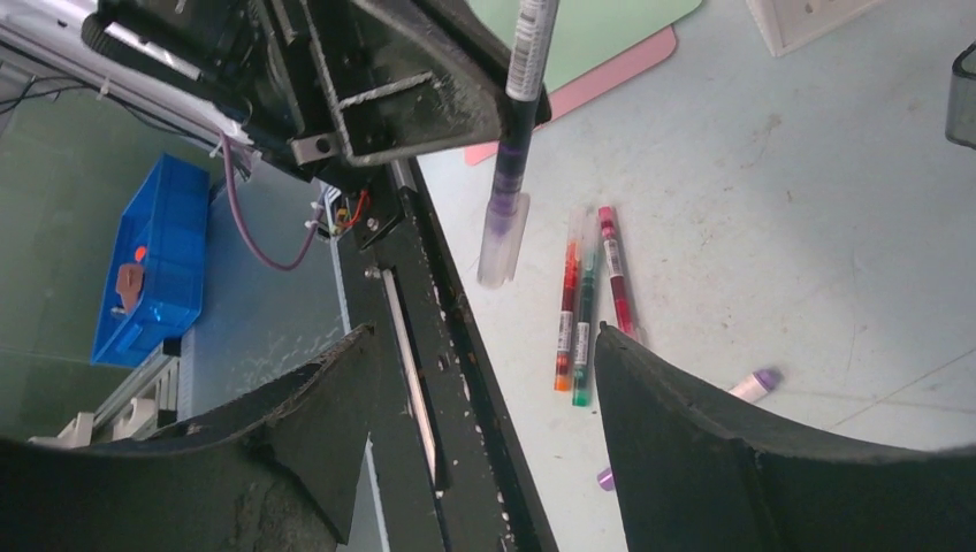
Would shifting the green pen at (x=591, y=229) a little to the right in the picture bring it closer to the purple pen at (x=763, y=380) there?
Yes
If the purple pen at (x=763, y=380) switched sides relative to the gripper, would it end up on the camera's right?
No
